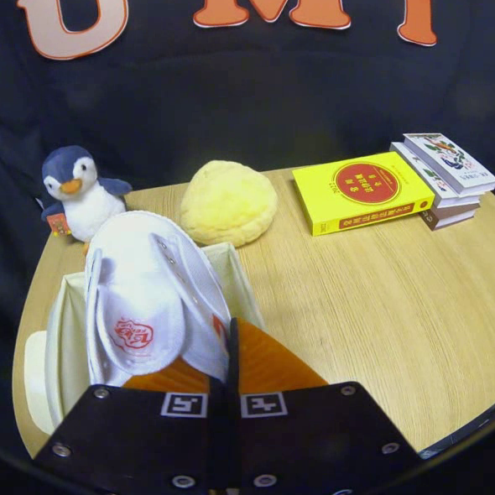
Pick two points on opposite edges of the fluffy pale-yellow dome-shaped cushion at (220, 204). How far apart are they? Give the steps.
True span ≈ 15.3 cm
Edges: (186, 188), (269, 227)
Span in pixels = √((269 − 186)² + (227 − 188)²) = 92 px
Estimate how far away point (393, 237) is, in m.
0.446
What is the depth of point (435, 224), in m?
0.426
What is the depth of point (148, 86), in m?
0.563
